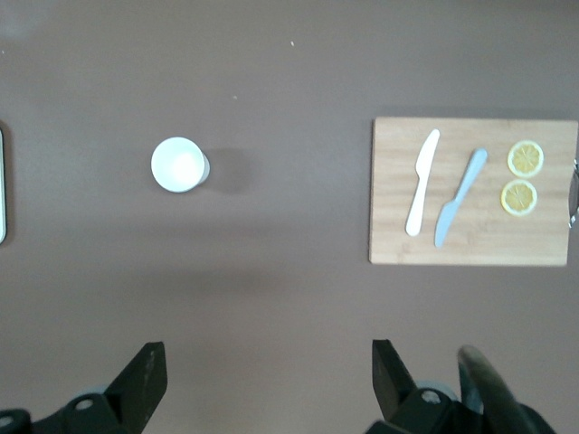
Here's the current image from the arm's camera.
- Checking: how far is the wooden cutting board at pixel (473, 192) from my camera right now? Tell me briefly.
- 573 millimeters.
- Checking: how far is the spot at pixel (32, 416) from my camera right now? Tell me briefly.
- 619 millimeters.
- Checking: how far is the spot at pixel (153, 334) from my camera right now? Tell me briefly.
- 606 millimeters.
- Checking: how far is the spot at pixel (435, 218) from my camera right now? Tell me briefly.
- 577 millimeters.
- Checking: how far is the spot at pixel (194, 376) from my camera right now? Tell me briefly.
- 612 millimeters.
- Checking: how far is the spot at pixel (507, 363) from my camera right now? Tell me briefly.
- 608 millimeters.
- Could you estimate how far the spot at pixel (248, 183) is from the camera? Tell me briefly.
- Maybe 584 millimeters.
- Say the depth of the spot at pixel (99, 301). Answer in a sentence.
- That's 602 millimeters.
